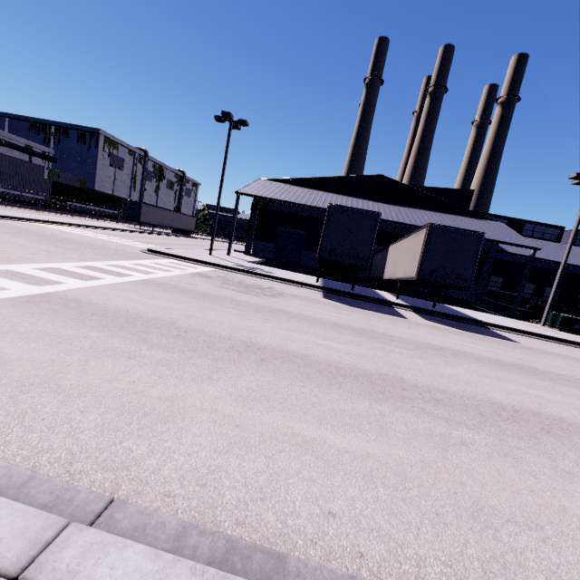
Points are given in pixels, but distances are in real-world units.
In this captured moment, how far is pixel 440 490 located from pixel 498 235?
26508 mm

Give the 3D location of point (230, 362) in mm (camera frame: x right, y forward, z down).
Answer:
(-1041, 5086, 1264)

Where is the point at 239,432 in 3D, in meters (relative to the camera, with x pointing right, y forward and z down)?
(-0.57, 3.31, 1.63)

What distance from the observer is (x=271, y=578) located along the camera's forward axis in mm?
1877

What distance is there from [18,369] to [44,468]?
6.33 feet

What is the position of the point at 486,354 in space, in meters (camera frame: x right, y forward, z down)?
(6.40, 9.45, 2.11)

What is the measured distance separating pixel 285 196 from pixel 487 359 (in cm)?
2049

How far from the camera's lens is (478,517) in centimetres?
280

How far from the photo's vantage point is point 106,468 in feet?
8.25

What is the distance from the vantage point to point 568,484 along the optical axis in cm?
359

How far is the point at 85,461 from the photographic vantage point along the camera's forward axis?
8.32ft

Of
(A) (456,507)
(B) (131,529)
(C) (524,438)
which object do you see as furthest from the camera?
(C) (524,438)

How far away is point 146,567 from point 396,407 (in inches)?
156

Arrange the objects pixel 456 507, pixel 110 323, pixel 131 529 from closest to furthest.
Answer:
pixel 131 529
pixel 456 507
pixel 110 323

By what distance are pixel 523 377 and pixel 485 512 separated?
6.51 meters

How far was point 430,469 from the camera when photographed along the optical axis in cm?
334

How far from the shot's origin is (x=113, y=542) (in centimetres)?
170

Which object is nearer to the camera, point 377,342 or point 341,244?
point 377,342

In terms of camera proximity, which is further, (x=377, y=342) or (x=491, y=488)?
(x=377, y=342)

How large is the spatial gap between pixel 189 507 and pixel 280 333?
5.07 meters

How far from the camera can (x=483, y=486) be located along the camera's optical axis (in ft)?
10.7

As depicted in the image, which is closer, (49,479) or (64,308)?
(49,479)

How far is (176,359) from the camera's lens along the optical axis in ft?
15.7
